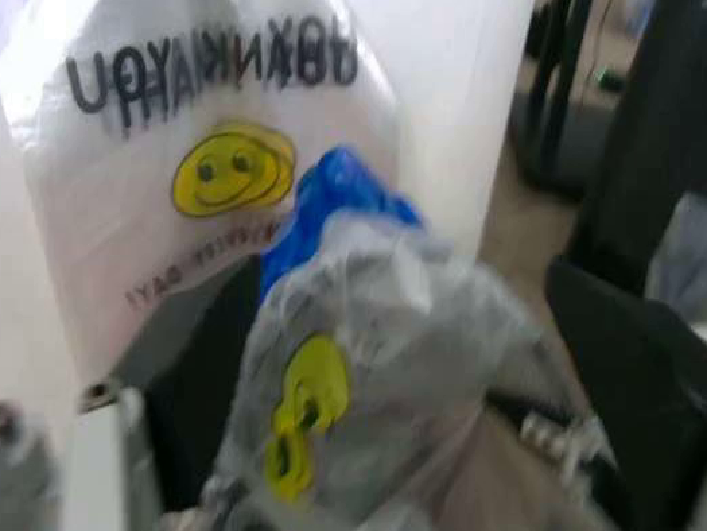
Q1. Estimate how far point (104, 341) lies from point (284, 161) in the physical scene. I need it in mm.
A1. 202

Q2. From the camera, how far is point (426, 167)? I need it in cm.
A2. 66.1

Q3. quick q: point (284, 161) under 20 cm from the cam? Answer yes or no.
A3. no

